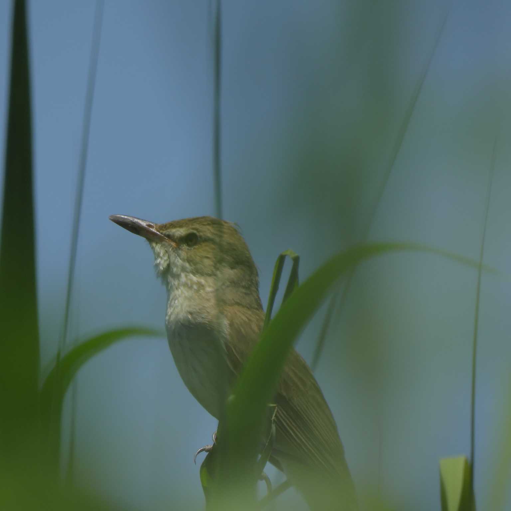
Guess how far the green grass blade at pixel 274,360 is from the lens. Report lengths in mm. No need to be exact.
roughly 354 mm
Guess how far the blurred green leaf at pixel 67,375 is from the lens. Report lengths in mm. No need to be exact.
roughly 372 mm
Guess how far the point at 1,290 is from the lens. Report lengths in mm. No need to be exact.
roughly 336 mm
